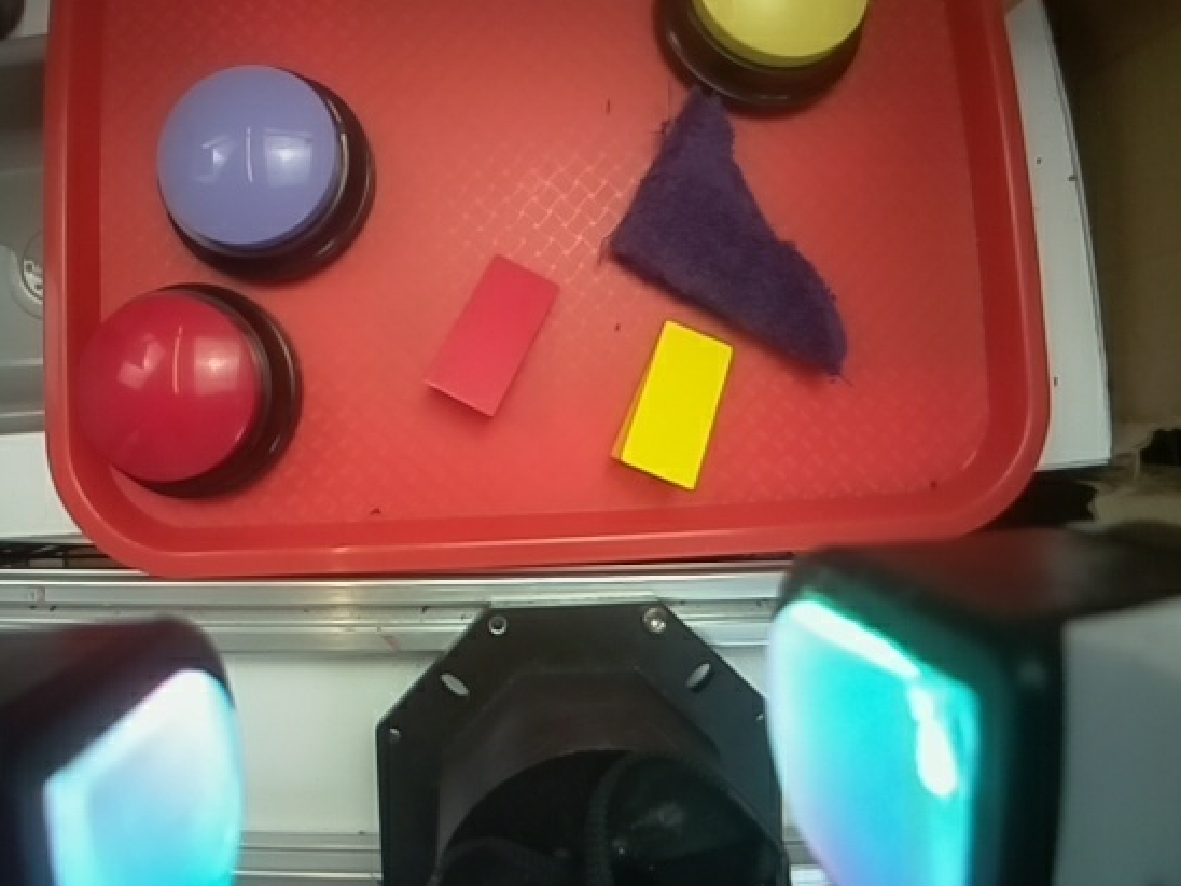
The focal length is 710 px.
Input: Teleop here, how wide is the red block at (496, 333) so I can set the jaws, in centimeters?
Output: Approximately 3.0 cm.
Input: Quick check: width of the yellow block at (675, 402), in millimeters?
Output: Approximately 32 mm.
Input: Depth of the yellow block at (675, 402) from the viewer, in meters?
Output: Approximately 0.281 m.
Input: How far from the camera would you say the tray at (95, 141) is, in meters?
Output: Approximately 0.294 m.
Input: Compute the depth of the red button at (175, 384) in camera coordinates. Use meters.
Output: Approximately 0.258 m.
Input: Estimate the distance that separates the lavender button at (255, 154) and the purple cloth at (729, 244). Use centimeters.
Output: Approximately 18.5 cm.
